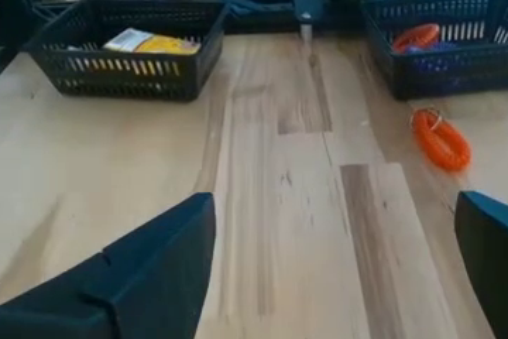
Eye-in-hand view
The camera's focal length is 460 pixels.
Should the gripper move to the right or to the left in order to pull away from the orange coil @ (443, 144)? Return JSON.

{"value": "left"}

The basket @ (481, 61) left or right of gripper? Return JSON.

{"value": "right"}

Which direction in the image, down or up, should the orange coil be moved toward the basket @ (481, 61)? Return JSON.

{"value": "up"}

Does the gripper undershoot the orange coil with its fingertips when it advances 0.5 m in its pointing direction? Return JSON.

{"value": false}

